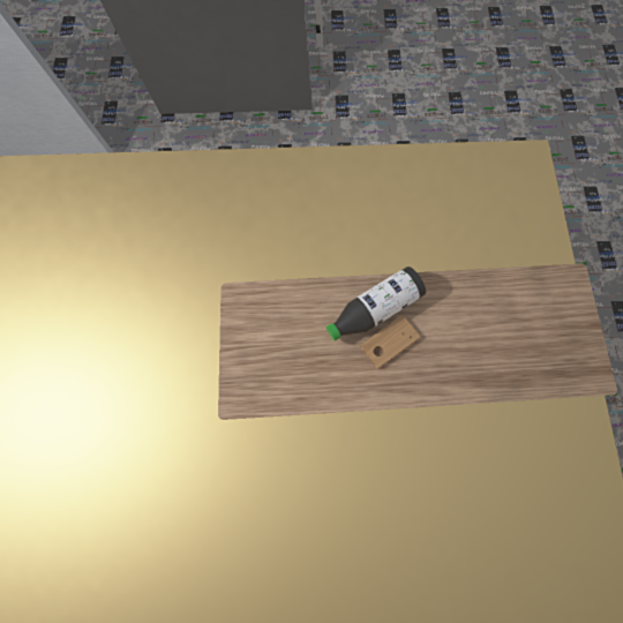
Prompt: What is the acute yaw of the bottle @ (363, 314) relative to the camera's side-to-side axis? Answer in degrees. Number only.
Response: 32

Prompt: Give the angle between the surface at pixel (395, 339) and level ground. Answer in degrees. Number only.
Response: 0

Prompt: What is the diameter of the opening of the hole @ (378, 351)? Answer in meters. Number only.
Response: 0.02

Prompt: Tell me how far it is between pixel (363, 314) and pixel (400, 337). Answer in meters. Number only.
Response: 0.09

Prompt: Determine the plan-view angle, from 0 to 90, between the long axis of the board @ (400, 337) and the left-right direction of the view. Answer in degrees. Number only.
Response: 35

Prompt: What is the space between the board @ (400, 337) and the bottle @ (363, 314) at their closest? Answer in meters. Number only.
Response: 0.01

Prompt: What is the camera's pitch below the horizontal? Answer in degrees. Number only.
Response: 72

